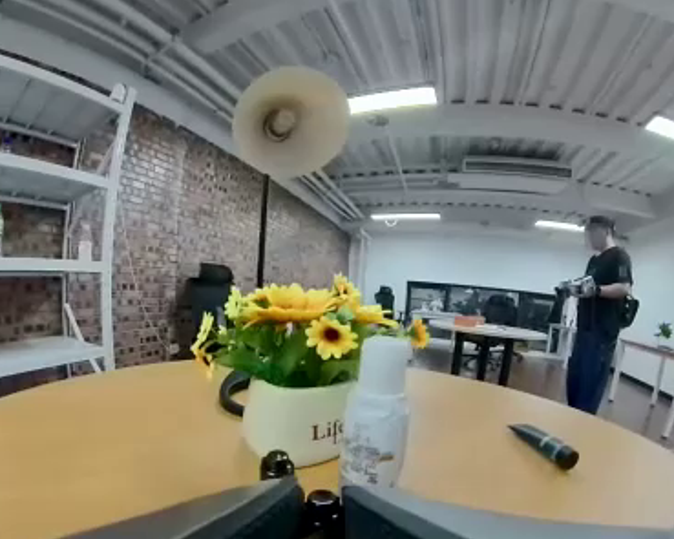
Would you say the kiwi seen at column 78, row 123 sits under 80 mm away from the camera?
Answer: not in this picture
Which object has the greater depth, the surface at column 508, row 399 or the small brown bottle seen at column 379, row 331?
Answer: small brown bottle not visible
